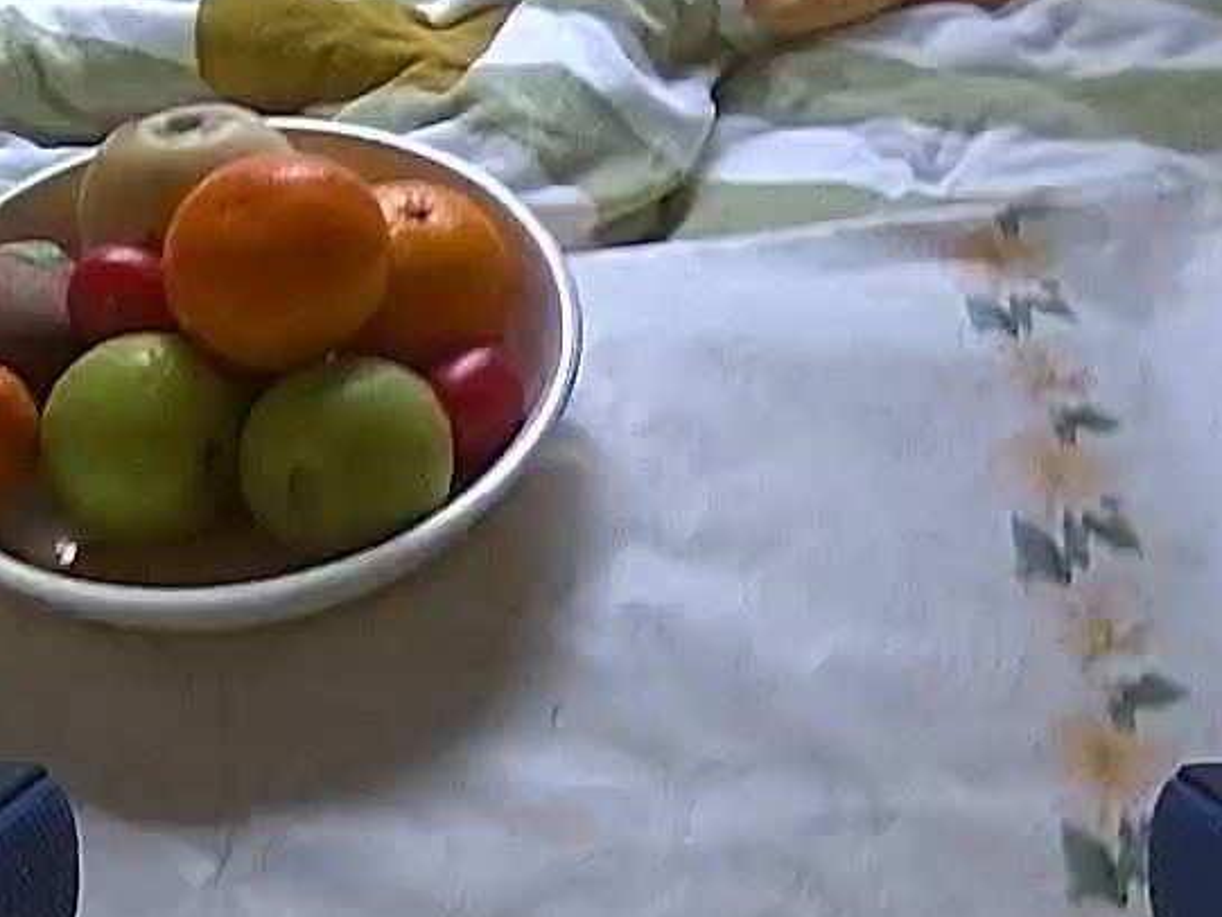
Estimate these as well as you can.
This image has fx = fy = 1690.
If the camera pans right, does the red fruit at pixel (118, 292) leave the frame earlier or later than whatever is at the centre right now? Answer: Earlier
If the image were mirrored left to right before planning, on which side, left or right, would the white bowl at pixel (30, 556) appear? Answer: Right
